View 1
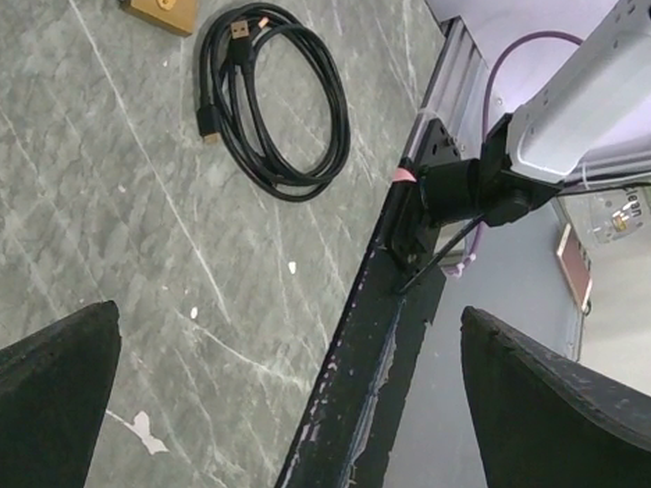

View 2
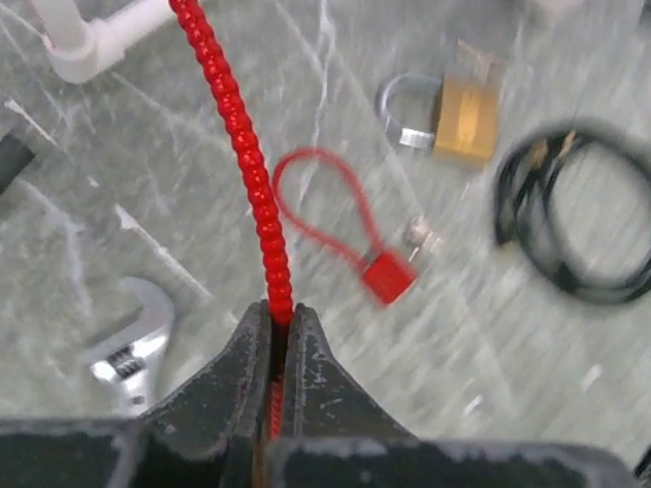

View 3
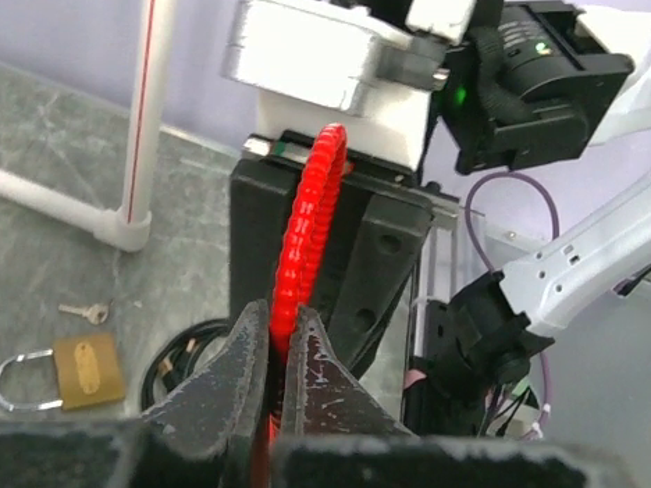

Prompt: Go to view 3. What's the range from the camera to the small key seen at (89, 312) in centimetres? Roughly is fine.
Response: 56

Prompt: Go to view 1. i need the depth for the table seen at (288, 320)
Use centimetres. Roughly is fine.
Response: 48

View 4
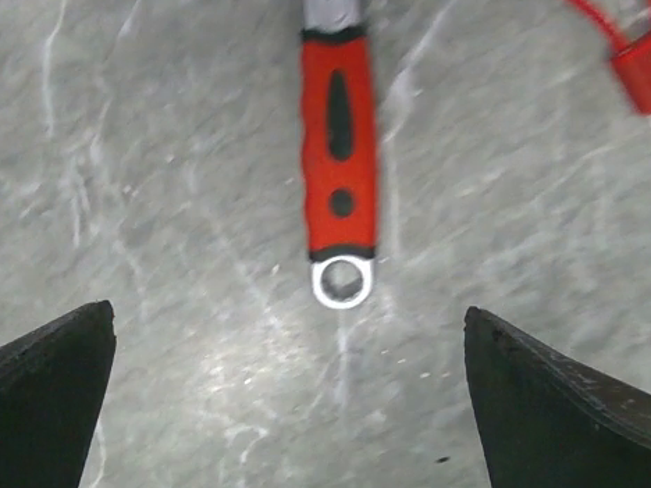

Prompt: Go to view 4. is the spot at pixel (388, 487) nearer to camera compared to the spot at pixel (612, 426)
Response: No.

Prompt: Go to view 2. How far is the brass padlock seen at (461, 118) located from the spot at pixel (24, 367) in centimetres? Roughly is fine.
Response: 38

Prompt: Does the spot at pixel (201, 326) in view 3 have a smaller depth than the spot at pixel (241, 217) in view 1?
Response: No.

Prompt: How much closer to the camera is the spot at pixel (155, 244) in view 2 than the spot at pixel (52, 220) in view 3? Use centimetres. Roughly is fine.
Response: 17

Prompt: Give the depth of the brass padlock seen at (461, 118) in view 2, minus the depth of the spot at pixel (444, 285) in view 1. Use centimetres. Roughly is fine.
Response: -18

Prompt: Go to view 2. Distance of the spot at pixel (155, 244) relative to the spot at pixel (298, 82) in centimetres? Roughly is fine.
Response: 17

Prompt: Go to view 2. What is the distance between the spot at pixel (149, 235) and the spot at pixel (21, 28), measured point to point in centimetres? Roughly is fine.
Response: 19

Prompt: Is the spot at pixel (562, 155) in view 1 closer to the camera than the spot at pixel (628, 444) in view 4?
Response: No.

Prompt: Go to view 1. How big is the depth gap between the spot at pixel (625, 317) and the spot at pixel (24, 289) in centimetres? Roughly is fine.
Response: 120

